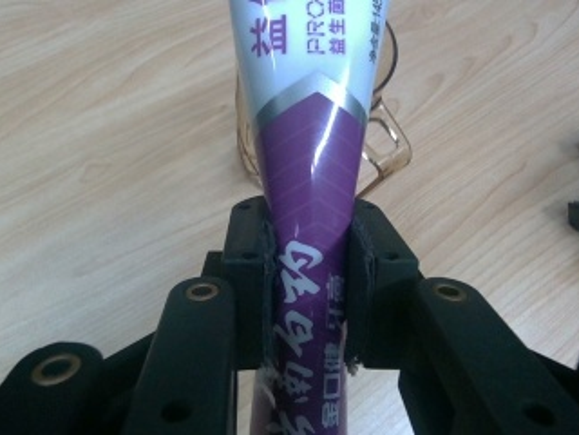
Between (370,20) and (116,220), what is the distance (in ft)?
0.689

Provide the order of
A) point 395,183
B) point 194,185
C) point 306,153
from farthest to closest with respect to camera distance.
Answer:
point 395,183 > point 194,185 > point 306,153

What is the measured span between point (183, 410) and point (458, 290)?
5.3cm

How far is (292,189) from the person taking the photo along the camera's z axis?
0.084 m

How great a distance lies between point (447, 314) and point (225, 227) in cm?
19.5

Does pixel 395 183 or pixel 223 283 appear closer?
pixel 223 283

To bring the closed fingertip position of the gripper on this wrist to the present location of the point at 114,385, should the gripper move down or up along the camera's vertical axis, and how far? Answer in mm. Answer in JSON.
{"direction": "down", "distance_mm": 20}

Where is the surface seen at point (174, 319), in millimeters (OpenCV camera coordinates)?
(-19, 17, 64)

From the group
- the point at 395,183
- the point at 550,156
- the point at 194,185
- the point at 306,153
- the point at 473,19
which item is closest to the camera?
the point at 306,153

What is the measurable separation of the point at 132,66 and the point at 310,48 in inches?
10.09

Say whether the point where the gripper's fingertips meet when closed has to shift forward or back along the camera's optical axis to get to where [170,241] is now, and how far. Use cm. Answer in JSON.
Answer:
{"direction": "forward", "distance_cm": 12.7}

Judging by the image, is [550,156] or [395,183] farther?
[550,156]

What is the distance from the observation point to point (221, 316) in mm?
65

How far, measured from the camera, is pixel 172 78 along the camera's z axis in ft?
0.944

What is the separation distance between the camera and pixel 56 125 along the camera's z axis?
0.261 meters

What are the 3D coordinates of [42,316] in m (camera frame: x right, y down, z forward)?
(-0.141, 0.056, 0.215)

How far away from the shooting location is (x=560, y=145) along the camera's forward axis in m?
0.312

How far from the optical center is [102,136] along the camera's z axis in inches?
10.31

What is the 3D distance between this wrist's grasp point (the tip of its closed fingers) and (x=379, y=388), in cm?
15.1

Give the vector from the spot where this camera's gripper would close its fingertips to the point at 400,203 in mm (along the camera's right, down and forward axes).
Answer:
(73, -17, 159)

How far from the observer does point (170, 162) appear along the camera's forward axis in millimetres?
262

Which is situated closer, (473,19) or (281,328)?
(281,328)

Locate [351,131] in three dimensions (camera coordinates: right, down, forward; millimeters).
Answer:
(13, -18, 82)

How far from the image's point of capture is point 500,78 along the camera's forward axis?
33.0cm

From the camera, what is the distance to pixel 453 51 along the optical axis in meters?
0.335

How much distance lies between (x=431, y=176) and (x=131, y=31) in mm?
253

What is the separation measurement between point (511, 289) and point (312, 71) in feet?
0.795
